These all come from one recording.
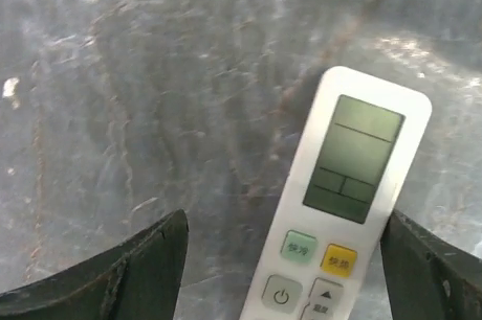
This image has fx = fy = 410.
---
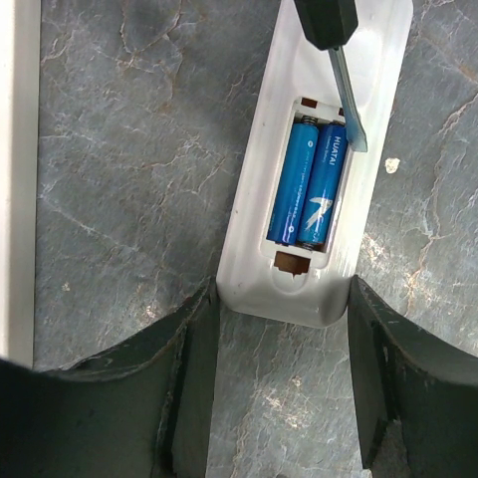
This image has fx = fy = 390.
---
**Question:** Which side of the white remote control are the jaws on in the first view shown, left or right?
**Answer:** Left.

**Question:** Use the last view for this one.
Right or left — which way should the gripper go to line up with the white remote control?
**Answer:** Left.

